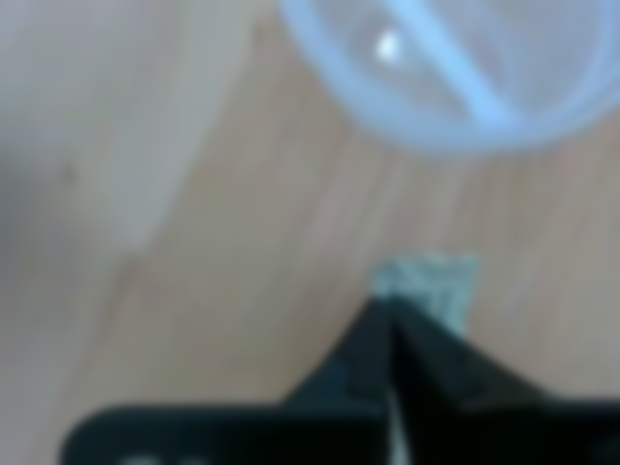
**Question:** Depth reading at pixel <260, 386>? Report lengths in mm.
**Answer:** 143

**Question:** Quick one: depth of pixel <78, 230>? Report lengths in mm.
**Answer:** 153

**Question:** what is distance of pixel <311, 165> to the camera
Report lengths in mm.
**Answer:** 156

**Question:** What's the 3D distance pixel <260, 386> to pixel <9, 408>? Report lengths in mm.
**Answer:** 82

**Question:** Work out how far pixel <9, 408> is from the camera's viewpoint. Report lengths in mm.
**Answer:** 144

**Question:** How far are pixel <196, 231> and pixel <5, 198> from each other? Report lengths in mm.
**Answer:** 68

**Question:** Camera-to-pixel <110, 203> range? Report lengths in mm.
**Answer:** 155

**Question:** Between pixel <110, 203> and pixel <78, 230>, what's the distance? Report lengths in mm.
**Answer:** 14

